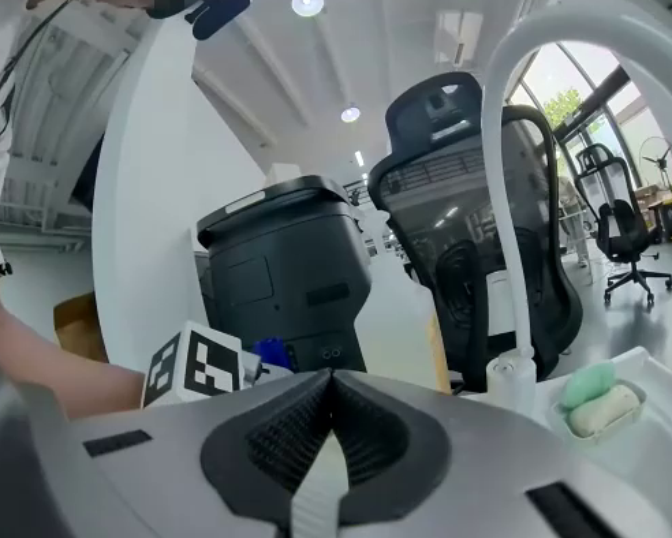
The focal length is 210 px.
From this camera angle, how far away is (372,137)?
17.584 feet

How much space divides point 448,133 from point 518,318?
0.447 meters

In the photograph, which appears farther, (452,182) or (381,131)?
(381,131)

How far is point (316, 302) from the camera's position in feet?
1.827

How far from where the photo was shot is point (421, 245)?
57.3cm

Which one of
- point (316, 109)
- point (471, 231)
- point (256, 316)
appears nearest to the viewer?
point (471, 231)

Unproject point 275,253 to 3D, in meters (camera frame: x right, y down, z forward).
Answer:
(-0.175, -0.045, 0.579)

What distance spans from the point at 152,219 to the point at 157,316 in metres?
0.263

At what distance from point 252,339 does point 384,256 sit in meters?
0.535

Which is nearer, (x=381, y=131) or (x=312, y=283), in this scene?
(x=312, y=283)

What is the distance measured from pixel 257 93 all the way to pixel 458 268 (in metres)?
6.132

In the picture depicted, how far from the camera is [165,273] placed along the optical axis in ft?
1.504

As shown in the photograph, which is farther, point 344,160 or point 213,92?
point 344,160

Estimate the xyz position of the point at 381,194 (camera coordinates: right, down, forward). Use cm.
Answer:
(13.1, -21.3, 56.3)

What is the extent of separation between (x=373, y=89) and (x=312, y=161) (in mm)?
2695

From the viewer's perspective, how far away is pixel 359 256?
0.602 m

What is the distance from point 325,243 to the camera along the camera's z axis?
22.63 inches

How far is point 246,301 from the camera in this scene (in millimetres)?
593

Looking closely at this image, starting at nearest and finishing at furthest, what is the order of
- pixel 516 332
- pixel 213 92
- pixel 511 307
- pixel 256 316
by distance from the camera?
pixel 516 332 < pixel 511 307 < pixel 256 316 < pixel 213 92

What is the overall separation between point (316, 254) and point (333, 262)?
0.179 feet

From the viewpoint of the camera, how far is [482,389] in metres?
0.452

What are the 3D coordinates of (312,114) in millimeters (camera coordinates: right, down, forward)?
(-658, -4391, 4997)

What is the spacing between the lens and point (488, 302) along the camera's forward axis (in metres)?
0.450
